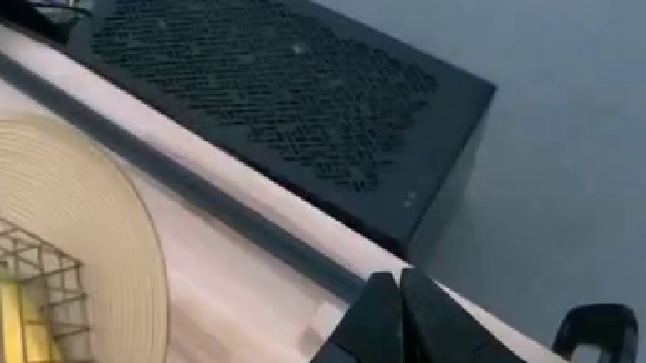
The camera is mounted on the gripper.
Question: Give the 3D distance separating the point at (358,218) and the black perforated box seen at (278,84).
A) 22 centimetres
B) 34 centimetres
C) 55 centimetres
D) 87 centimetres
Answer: A

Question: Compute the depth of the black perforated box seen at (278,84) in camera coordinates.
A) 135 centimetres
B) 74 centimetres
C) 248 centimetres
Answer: B

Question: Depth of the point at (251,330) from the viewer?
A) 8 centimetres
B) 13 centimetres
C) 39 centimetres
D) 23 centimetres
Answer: C

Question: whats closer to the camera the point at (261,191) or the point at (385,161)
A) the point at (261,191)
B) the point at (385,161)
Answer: A

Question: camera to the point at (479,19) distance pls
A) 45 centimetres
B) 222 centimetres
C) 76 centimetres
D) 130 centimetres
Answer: D

